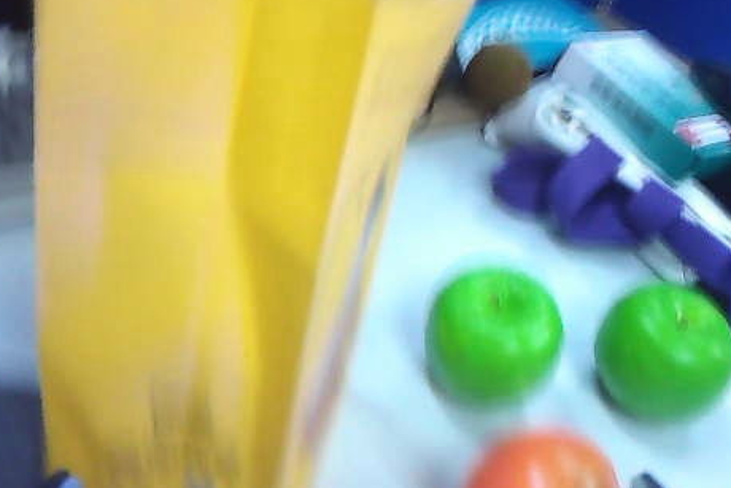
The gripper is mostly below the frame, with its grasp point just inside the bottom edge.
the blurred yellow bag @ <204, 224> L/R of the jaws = left
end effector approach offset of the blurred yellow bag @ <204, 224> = 4 inches
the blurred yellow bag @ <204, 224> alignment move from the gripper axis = 2 inches left, 1 inch down
